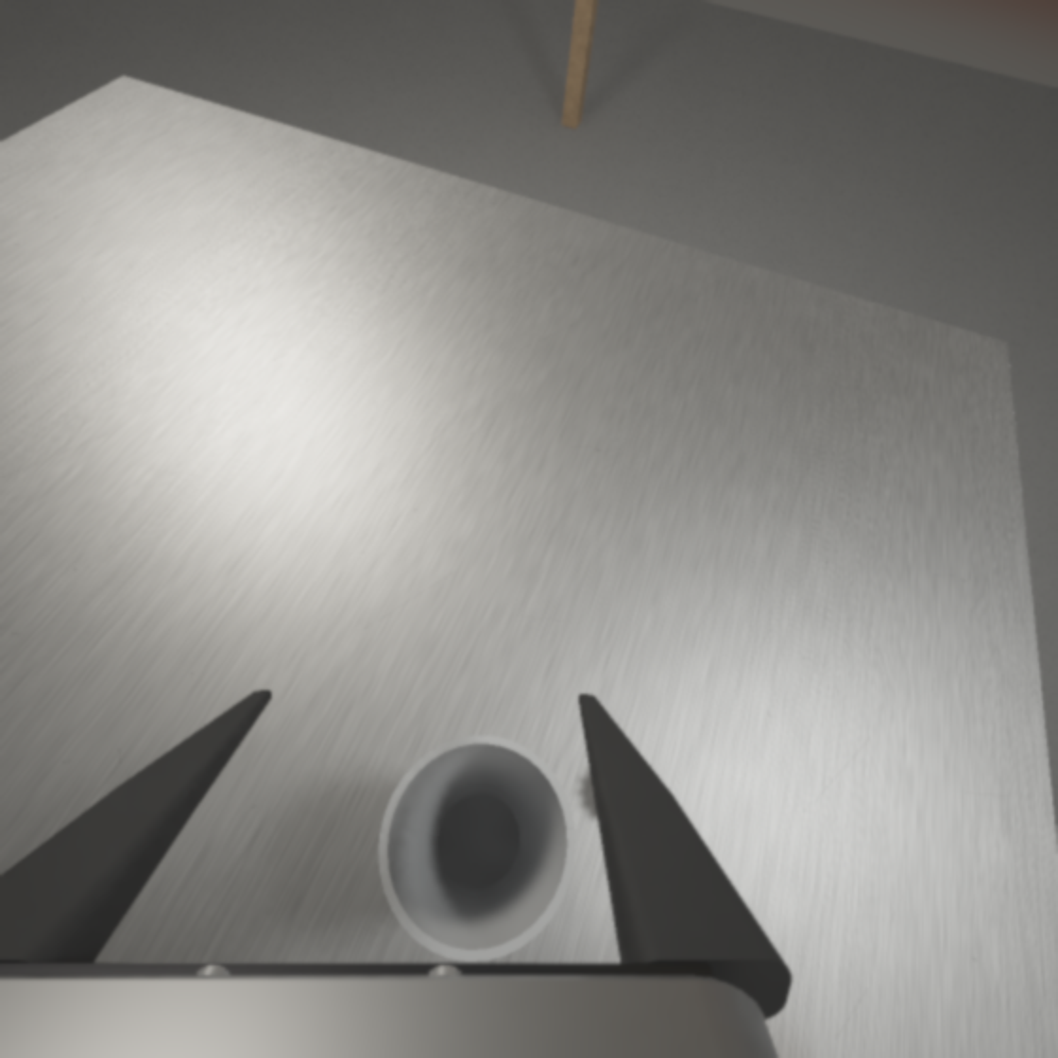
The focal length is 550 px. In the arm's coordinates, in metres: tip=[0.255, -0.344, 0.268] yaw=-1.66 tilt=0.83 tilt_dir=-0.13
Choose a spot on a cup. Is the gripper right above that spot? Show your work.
Cup: pixel (477, 849)
Going straight down, the gripper lands at: (451, 764)
Error right in the image ≈ 0.017 m
Error up in the image ≈ -0.042 m
Image right, in the arm's axes = (cos(yaw), sin(yaw)) = (cos(-1.66), sin(-1.66)) = (-0.089, -0.996)
Image up, in the arm's axes = (-sin(yaw), cos(yaw)) = (0.996, -0.089)
Move = error right * image right + error up * image up = 0.017 * (-0.089, -0.996) + (-0.042) * (0.996, -0.089) = (-0.043, -0.013) m
Goal = tip + move = (0.255, -0.344) + (-0.043, -0.013) = (0.212, -0.357) m
Distance to move = sqrt((-0.043)^2 + (-0.013)^2) = 0.045 m
Lined up (within 0.02 m)? 0.045 >= 0.02, so no
